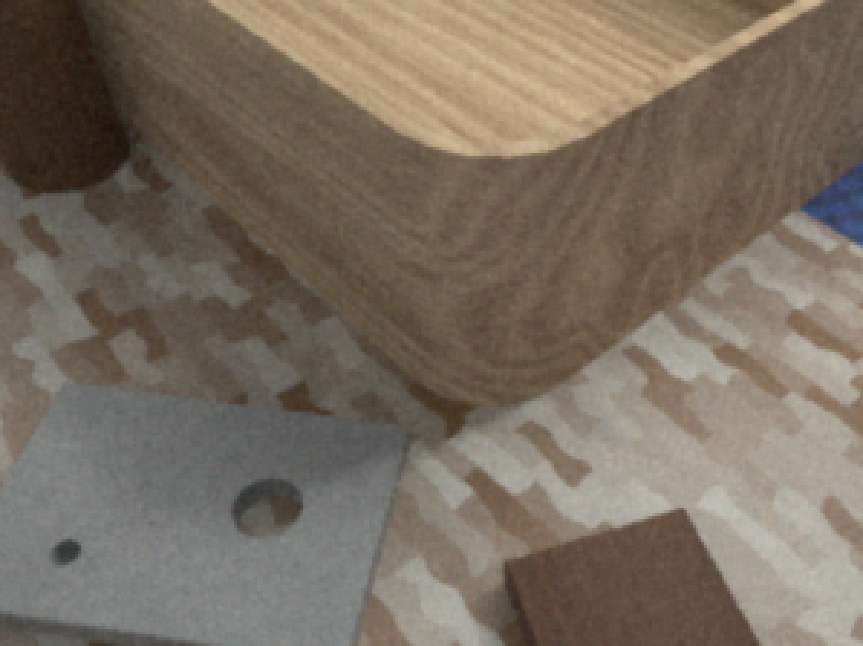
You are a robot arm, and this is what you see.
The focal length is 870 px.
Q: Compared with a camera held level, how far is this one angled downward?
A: about 46 degrees
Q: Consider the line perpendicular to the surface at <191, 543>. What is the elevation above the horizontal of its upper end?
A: about 90 degrees
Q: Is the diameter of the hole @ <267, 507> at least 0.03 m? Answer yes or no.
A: no
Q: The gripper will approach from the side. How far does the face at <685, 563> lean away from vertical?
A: about 90 degrees
